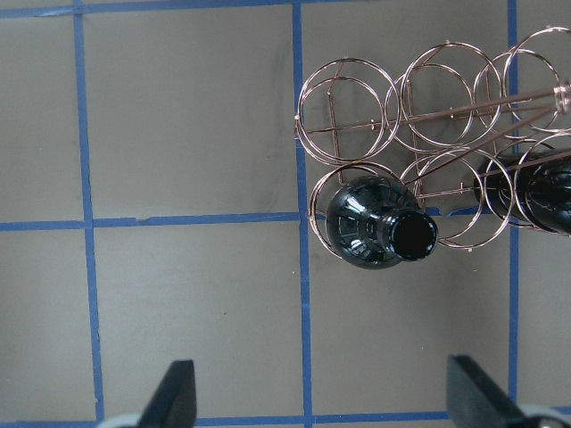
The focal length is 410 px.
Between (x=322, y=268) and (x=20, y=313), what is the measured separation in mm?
354

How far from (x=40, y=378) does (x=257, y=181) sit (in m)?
0.346

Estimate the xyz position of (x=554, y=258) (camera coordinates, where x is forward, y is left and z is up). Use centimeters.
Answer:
(46.7, -30.0, -5.3)

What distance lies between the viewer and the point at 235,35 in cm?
45.5

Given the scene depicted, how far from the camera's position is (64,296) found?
0.475 m

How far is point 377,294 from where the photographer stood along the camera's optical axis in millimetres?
472

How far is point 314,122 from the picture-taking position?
460mm

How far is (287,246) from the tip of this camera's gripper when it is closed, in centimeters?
31.1

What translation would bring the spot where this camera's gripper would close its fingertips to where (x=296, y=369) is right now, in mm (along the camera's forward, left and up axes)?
(319, 4, -124)

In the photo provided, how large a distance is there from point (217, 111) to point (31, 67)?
0.214 meters

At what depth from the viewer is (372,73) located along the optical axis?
456mm

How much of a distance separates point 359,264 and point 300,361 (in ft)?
0.730

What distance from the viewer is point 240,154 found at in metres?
0.463

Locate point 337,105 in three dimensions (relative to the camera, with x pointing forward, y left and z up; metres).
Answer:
(0.459, -0.052, 0.118)

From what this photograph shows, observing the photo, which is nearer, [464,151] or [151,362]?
[464,151]

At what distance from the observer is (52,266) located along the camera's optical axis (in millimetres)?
473

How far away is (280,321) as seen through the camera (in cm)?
47.5

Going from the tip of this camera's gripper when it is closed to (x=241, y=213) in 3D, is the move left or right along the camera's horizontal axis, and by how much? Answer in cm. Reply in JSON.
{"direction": "left", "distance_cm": 6.7}

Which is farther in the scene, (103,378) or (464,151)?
(103,378)

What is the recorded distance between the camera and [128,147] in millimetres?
464

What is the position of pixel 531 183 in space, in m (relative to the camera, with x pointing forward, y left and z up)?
(0.341, -0.199, 0.023)

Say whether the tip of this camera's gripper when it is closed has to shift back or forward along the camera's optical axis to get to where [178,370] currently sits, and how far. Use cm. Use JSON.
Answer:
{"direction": "back", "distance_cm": 2.5}

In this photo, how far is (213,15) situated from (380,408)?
0.486 m

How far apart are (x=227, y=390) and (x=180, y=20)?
424 mm
